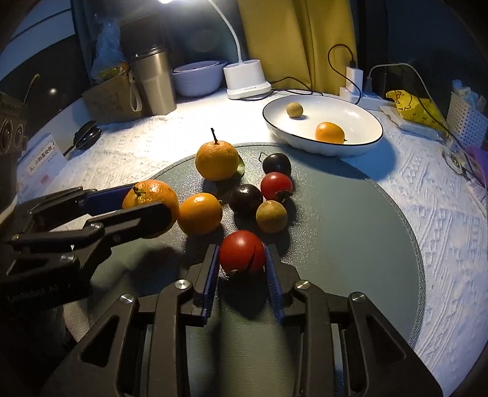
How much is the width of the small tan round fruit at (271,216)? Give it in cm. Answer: 2.4 cm.
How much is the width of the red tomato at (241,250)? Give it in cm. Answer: 2.8 cm.
